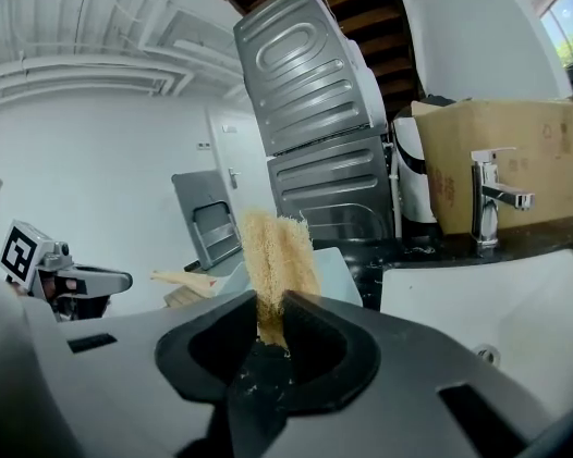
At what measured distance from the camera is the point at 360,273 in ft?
0.930

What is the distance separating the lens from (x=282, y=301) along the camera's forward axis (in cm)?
10.5

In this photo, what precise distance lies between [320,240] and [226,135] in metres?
2.455

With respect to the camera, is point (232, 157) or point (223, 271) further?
point (232, 157)

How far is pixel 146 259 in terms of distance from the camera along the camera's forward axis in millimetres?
1336

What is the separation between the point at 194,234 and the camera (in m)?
1.616

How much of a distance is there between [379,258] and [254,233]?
0.953 feet

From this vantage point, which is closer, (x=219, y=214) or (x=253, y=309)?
(x=253, y=309)

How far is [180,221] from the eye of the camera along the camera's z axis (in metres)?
1.649

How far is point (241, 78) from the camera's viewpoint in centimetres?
167.8

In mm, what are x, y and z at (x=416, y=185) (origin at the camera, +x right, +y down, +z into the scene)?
(891, -272, 953)

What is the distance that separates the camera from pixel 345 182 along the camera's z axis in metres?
0.604

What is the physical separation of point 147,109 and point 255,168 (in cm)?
184.3

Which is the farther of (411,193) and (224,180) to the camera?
(224,180)

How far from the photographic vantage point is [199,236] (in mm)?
1648

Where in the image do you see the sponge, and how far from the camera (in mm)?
[275,255], 107 mm

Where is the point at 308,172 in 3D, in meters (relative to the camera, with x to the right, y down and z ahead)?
(0.095, -0.233, 0.657)

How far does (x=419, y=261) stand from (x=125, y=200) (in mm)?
2013
